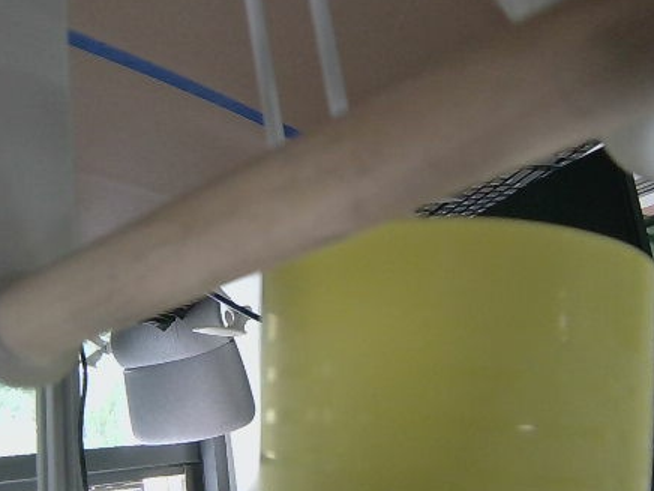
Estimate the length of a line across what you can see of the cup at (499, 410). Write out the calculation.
Actual size: about 6.4 cm
Edge pixels: (263, 410), (651, 410)
Size in pixels = 651 - 263 = 388 px
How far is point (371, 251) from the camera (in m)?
0.100
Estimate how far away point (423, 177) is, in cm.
7.1
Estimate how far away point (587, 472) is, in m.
0.101
